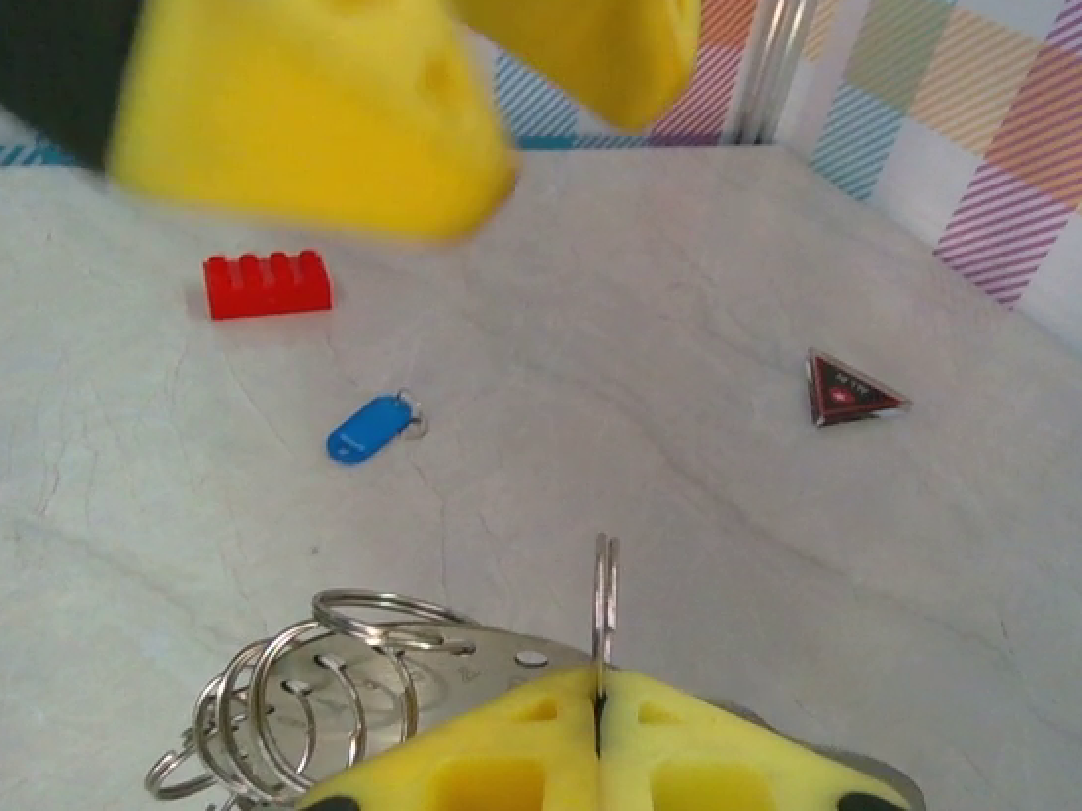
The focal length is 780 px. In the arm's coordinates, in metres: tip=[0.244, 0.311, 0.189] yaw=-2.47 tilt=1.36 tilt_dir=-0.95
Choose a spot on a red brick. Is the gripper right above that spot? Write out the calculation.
Red brick: at (267, 285)
Where the gripper would land: below the image
Offset right in the image: about -0.149 m
Offset up in the image: about 0.328 m
Image right, in the arm's axes = (cos(yaw), sin(yaw)) = (cos(-2.47), sin(-2.47)) = (-0.783, -0.622)
Image up, in the arm's axes = (-sin(yaw), cos(yaw)) = (0.622, -0.783)
Move = offset right * image right + offset up * image up = -0.149 * (-0.783, -0.622) + 0.328 * (0.622, -0.783) = (0.321, -0.164) m
Target = tip + move = (0.244, 0.311) + (0.321, -0.164) = (0.565, 0.147) m
Length of the move = sqrt(0.321^2 + (-0.164)^2) = 0.360 m
Lined up (within 0.02 m)? 0.360 >= 0.02, so no
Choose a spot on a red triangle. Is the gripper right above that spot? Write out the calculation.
Red triangle: at (855, 389)
Where the gripper would land: below the image
Offset right in the image: about 0.190 m
Offset up in the image: about 0.319 m
Image right, in the arm's axes = (cos(yaw), sin(yaw)) = (cos(-2.47), sin(-2.47)) = (-0.783, -0.622)
Image up, in the arm's axes = (-sin(yaw), cos(yaw)) = (0.622, -0.783)
Move = offset right * image right + offset up * image up = 0.190 * (-0.783, -0.622) + 0.319 * (0.622, -0.783) = (0.050, -0.368) m
Target = tip + move = (0.244, 0.311) + (0.050, -0.368) = (0.294, -0.057) m
Length of the move = sqrt(0.050^2 + (-0.368)^2) = 0.371 m
Lined up (within 0.02 m)? 0.371 >= 0.02, so no
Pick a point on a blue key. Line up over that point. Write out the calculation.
Blue key: at (374, 427)
Where the gripper would land: below the image
Offset right in the image: about -0.073 m
Offset up in the image: about 0.237 m
Image right, in the arm's axes = (cos(yaw), sin(yaw)) = (cos(-2.47), sin(-2.47)) = (-0.783, -0.622)
Image up, in the arm's axes = (-sin(yaw), cos(yaw)) = (0.622, -0.783)
Move = offset right * image right + offset up * image up = -0.073 * (-0.783, -0.622) + 0.237 * (0.622, -0.783) = (0.205, -0.140) m
Target = tip + move = (0.244, 0.311) + (0.205, -0.140) = (0.449, 0.171) m
Length of the move = sqrt(0.205^2 + (-0.140)^2) = 0.248 m
Lined up before moving (within 0.02 m)? 0.248 >= 0.02, so no
